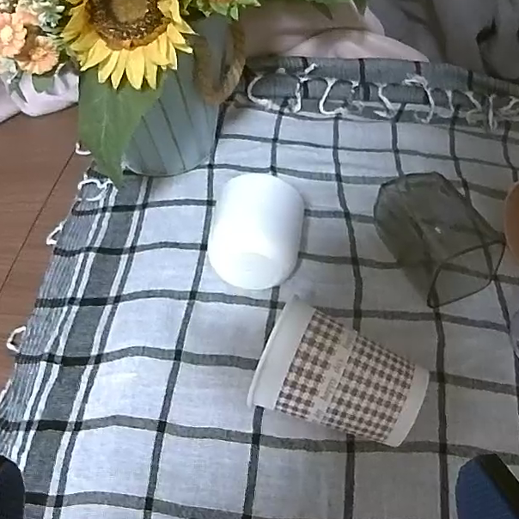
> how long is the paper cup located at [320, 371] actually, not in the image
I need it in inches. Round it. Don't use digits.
four inches
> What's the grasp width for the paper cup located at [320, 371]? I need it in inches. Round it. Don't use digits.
two inches
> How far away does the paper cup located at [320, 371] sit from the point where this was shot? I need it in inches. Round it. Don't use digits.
eleven inches
